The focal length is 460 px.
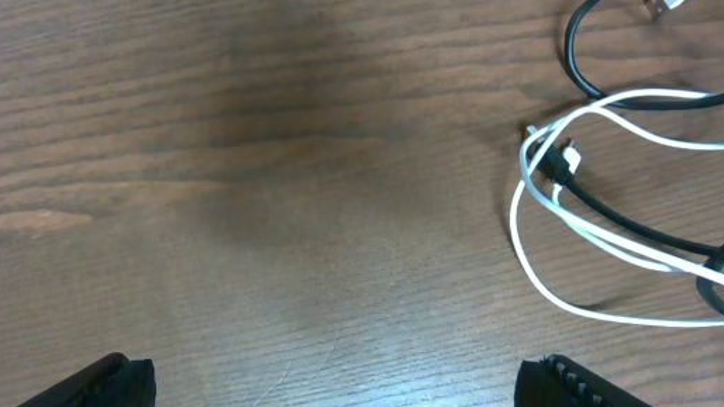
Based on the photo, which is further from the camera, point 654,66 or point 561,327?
point 654,66

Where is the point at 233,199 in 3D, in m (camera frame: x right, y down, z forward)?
(-0.069, -0.002, 0.240)

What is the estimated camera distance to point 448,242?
244 mm

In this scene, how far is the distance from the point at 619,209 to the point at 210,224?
0.714 ft

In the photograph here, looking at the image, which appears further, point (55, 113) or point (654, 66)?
point (654, 66)

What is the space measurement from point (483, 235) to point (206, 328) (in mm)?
153

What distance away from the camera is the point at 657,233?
24.9 cm

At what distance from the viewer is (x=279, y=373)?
23.0 cm

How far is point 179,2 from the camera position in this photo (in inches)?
9.95

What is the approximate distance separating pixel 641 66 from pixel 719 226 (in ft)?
0.31

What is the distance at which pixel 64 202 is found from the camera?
235 mm

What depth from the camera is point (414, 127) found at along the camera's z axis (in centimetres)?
25.0

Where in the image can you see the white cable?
(513, 213)

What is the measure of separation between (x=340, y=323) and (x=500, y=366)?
0.282 ft

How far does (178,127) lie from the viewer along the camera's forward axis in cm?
24.4

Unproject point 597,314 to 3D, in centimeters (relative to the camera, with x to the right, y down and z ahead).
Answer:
(12.2, 5.8, 24.1)

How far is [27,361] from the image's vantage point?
0.735 ft
